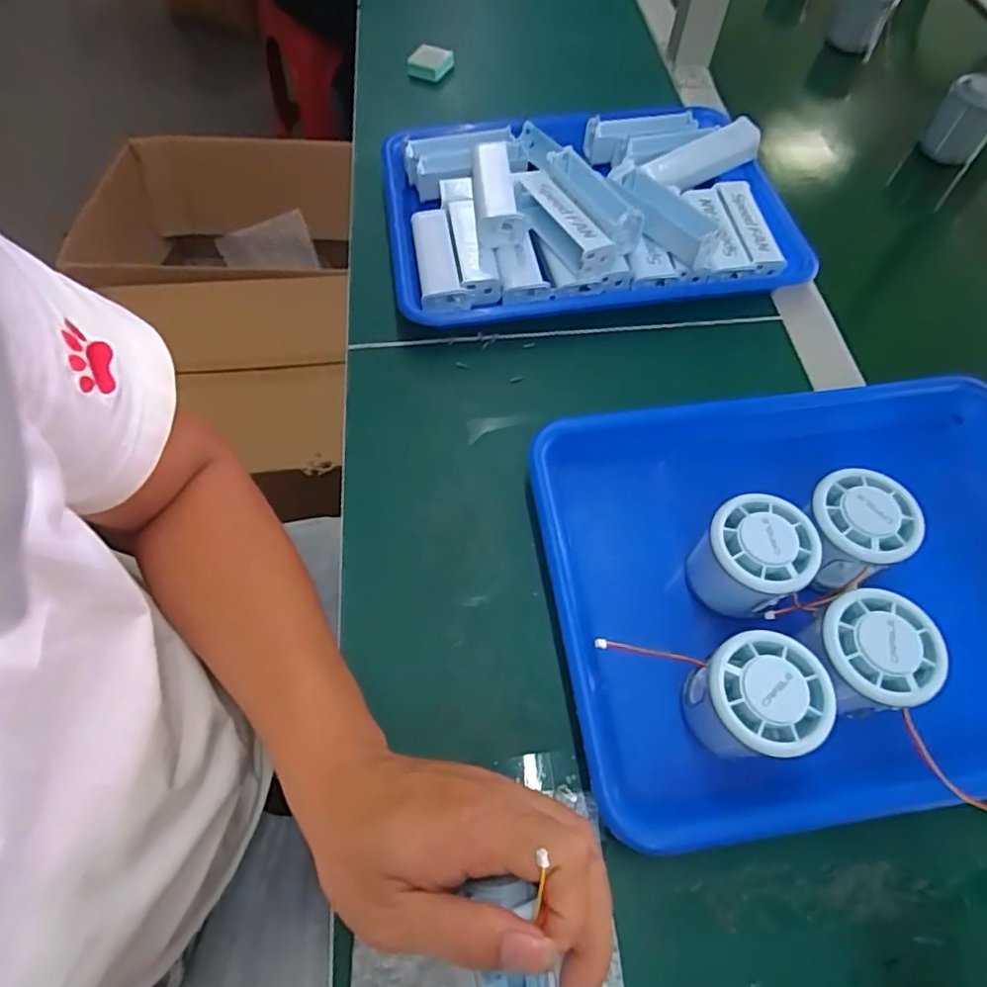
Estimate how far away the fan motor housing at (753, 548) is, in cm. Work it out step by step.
Opposite edges: (687, 558), (822, 558)
True size ≈ 7.7 cm
Apparent size = 822 - 687 = 135 px
Focal length ≈ 600 px
Depth = focal length * true size / apparent size = 600 * 7.7 / 135 = 34.2 cm
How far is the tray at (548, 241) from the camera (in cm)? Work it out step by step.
Opposite edges: (387, 238), (779, 194)
True size ≈ 33.7 cm
Apparent size = sqrt((779 - 387)^2 + (238 - 194)^2) = 394 px
Depth = focal length * true size / apparent size = 600 * 33.7 / 394 = 51.3 cm
